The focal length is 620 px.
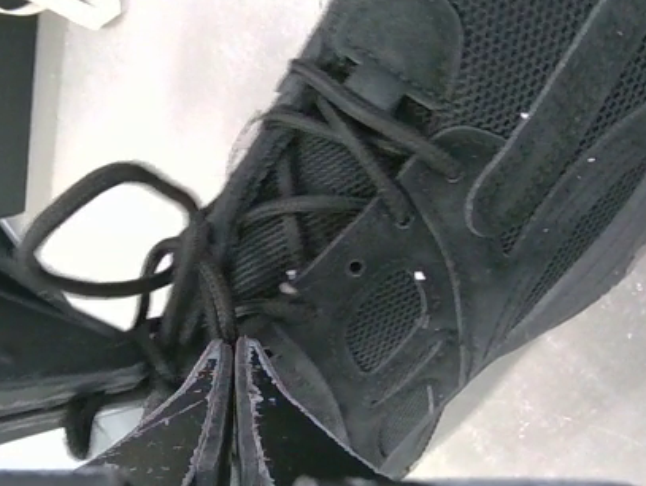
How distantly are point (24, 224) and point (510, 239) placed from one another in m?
0.400

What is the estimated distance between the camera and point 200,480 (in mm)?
68

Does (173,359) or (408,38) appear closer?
(408,38)

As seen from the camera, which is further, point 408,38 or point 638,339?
point 638,339

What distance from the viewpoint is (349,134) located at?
14.3 cm

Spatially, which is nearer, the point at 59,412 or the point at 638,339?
the point at 59,412

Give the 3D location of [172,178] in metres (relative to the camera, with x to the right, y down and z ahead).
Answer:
(-0.079, -0.034, 0.322)

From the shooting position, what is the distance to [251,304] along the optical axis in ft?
0.496

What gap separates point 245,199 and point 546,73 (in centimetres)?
7.3

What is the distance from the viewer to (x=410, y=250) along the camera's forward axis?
0.148 m

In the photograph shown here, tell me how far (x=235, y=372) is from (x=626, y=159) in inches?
3.94

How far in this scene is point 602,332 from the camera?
0.204m

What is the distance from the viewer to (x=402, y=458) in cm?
22.3

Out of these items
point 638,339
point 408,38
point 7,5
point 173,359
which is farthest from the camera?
point 7,5

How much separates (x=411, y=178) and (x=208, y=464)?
0.278ft

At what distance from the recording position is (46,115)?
38.7cm

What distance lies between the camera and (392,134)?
5.43 inches

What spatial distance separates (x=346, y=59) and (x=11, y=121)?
322mm

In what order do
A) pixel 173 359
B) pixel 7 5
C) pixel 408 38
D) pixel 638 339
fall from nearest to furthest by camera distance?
pixel 408 38 → pixel 173 359 → pixel 638 339 → pixel 7 5

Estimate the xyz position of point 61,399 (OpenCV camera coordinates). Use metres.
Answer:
(-0.065, 0.039, 0.147)

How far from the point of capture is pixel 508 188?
0.145 metres

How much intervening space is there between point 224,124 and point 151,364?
0.513 feet

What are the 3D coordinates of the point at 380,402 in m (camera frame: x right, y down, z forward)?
(0.015, 0.044, 0.173)
